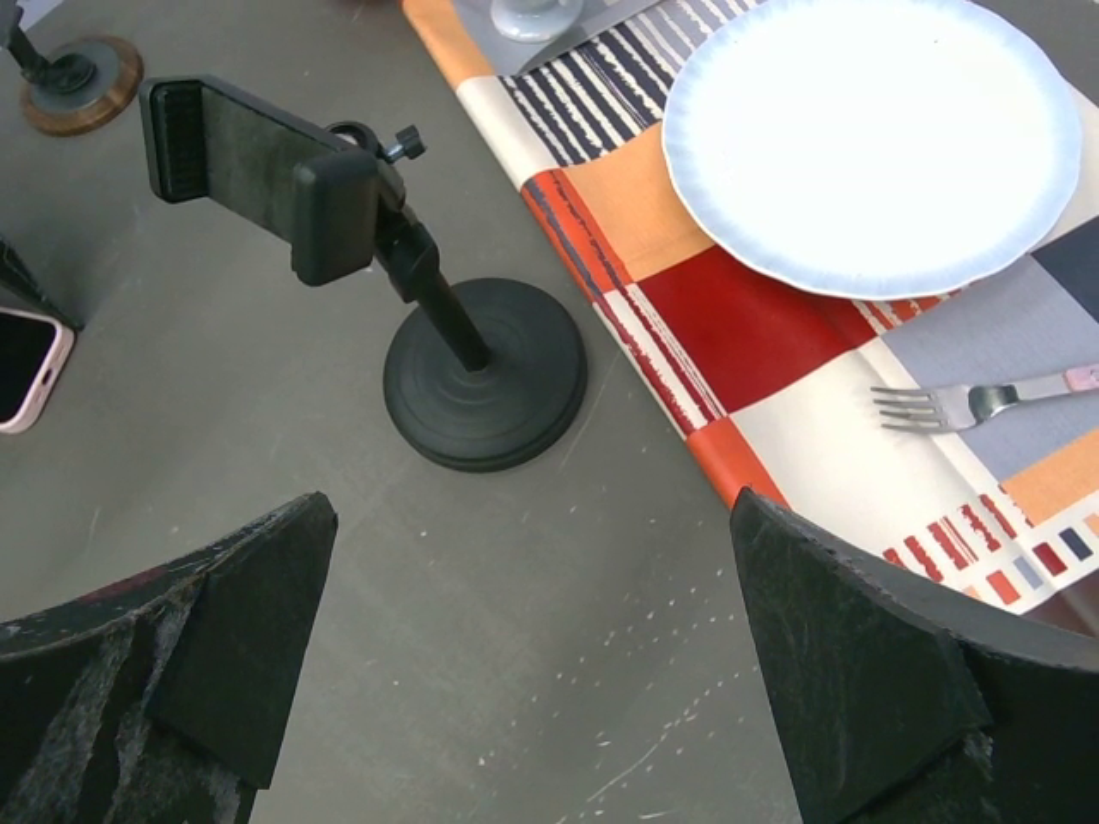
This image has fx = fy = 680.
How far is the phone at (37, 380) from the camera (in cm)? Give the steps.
Actual span ≈ 6.2 cm
Edges: (37, 315), (37, 416)
Apparent span = 416 - 315 = 101 px
Distance = focal length * actual span / apparent span = 680 * 6.2 / 101 = 41.7 cm
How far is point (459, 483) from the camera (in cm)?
35.6
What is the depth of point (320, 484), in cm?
36.6
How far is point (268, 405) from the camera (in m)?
0.387
